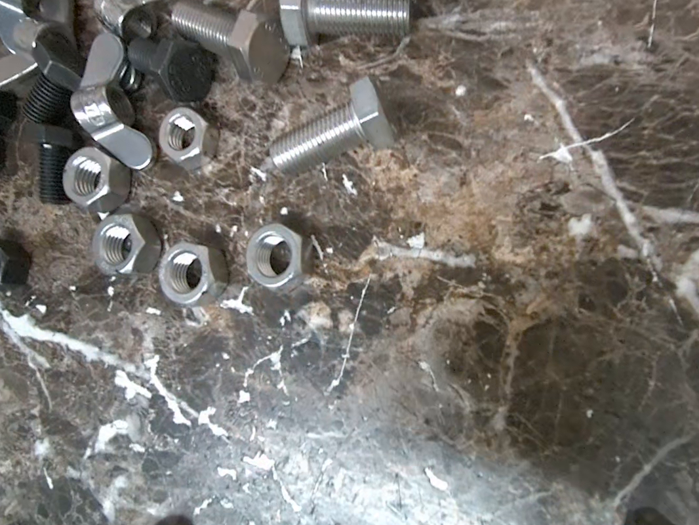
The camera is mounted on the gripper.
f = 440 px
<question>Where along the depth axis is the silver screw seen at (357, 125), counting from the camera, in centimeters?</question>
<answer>approx. 16.5 centimeters</answer>
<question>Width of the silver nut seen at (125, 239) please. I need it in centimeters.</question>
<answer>approx. 2.9 centimeters</answer>
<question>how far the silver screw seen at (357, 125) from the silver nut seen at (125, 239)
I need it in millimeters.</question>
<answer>approx. 120 millimeters</answer>
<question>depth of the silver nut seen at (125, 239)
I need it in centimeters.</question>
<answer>approx. 20.0 centimeters</answer>
